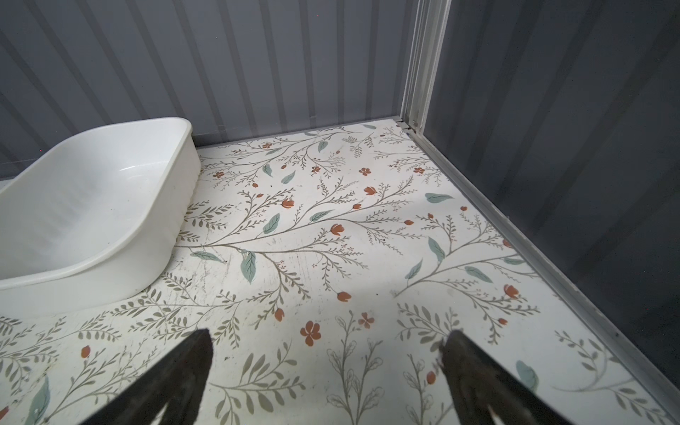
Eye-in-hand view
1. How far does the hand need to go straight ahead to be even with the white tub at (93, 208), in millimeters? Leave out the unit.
216
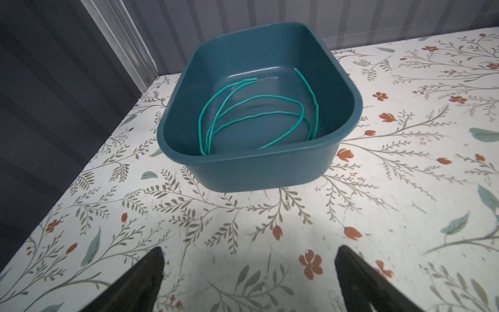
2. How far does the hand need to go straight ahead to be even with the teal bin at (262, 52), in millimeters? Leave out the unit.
264
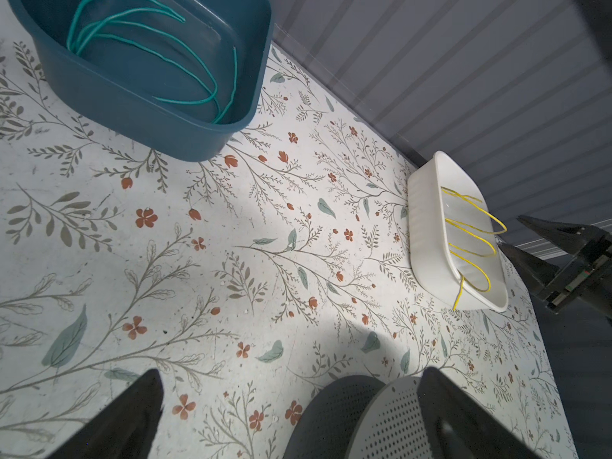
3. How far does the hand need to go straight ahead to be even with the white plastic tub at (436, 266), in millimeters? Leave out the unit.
237
